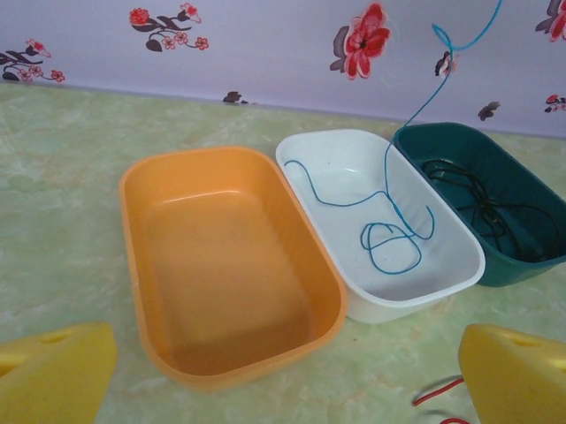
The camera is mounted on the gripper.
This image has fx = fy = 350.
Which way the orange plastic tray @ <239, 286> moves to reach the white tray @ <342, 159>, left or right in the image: right.
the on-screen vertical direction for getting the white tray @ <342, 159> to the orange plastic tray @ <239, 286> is down
